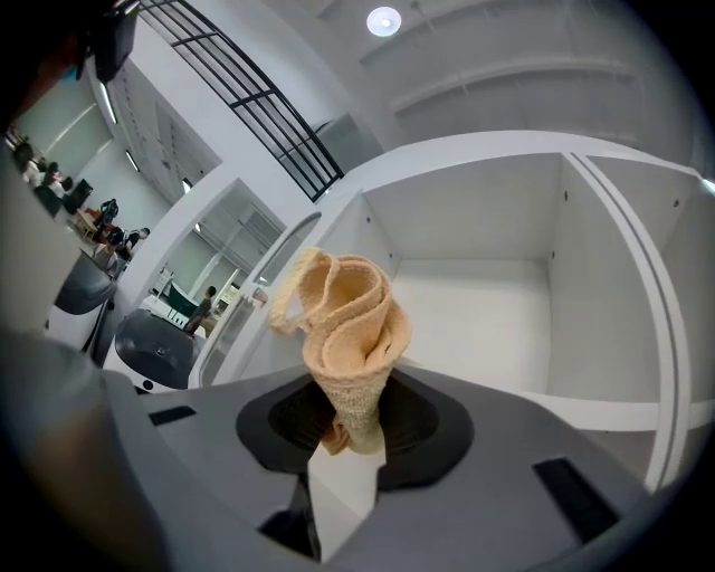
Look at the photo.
Prompt: Checking: how far is pixel [315, 194] from my camera right now? In centimeters, please. Roughly is fine.
Response: About 206 centimeters from the camera.

Prompt: How far apart, point to point, are pixel [360, 140] and pixel [470, 329]? In centimeters, please. Roughly is fine.
Response: roughly 318 centimeters

Prompt: Pixel [470, 329] is how far from the camera? In centimeters, please. Roughly is fine.
Response: Somewhere near 29 centimeters.

Prompt: Estimate the depth separation of pixel [210, 248] relative to pixel [372, 437]. In centimeters, please. Roughly is fine.
Response: The gap is 444 centimeters.

Prompt: Calculate the distance from pixel [372, 437] to pixel [444, 314]. In centimeters, please. Roughly is fine.
Response: I'd say 31 centimeters.

